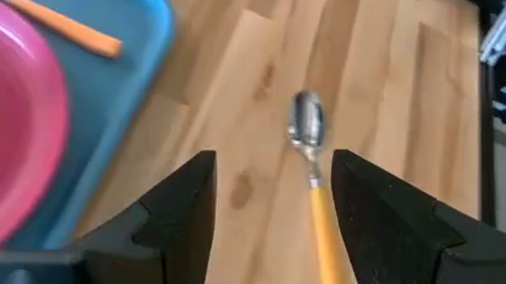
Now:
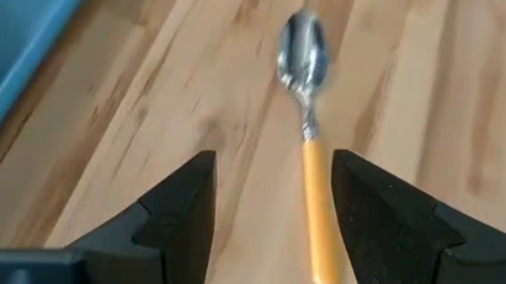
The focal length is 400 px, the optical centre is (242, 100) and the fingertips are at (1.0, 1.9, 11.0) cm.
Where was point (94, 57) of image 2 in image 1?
[154, 131]
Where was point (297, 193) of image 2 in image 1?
[308, 228]
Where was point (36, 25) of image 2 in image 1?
[113, 109]
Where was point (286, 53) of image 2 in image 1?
[294, 122]
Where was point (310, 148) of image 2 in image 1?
[316, 193]
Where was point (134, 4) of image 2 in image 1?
[180, 89]
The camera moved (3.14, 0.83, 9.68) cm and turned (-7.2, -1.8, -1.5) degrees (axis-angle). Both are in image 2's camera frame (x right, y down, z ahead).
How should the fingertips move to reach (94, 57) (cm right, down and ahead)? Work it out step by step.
Match in image 1: (154, 131)
Lens distortion: small
Without the rotation = (154, 131) rotated by (7.2, 1.8, 1.5) degrees = (167, 78)
Shift in x = 167 - 94 = 73 px
Pixels from centre = 167 - 242 = -75 px
Depth = (focal length * move right - pixels from centre * move ahead) / shift = (400 * 3.14 - (-75) * 9.68) / 73 = (1256 - (-726)) / 73 = 1982 / 73 = 27.2 cm
Right of the camera = (x - centre x) * depth / focal length = (94 - 242) * 27.2 / 400 = -10.1 cm
Down from the camera = (y - centre y) * depth / focal length = (57 - 100) * 27.2 / 400 = -2.9 cm
Offset = (right, down, depth) - fingertips = (-10.1, -2.9, 27.2) - (1.0, 1.9, 11.0) = (-11.1, -4.8, 16.2) cm
Between the fingers? no
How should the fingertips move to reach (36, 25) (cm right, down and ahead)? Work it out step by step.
Match in image 1: (113, 109)
Lens distortion: small
Without the rotation = (113, 109) rotated by (7.2, 1.8, 1.5) degrees = (127, 56)
Shift in x = 127 - 36 = 91 px
Pixels from centre = 127 - 242 = -115 px
Depth = (focal length * move right - pixels from centre * move ahead) / shift = (400 * 3.14 - (-115) * 9.68) / 91 = (1256 - (-1113.2)) / 91 = 2369.2 / 91 = 26.0 cm
Right of the camera ≈ -13.5 cm
Down from the camera ≈ -5.0 cm
Offset = (right, down, depth) - fingertips = (-13.5, -5.0, 26.0) - (1.0, 1.9, 11.0) = (-14.5, -6.9, 15.0) cm
Between the fingers? no
